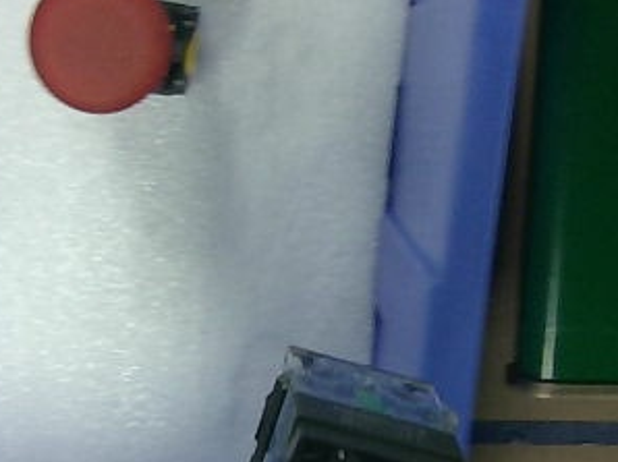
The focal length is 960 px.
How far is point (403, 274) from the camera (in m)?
0.302
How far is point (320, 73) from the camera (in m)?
0.336
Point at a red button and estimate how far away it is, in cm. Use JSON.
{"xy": [100, 30], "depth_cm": 27.8}
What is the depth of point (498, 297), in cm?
34.1
